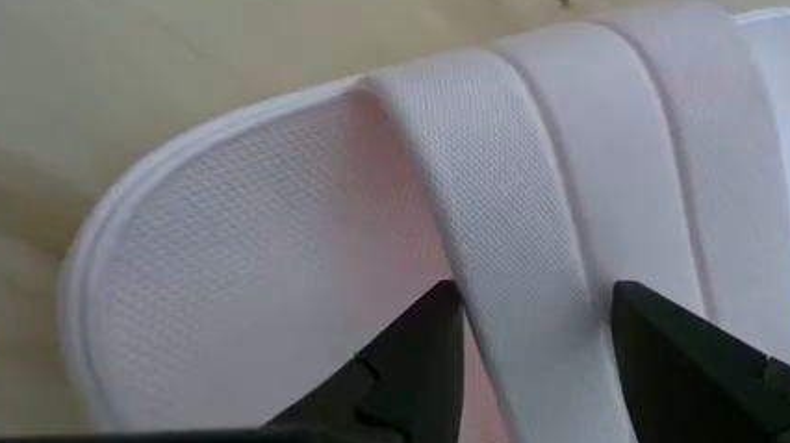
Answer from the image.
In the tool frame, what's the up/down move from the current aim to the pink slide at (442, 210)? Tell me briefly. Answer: That's 1.9 centimeters up, gripper frame.
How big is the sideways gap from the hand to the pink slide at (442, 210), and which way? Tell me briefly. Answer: Best guess: 1.7 centimeters to the left.
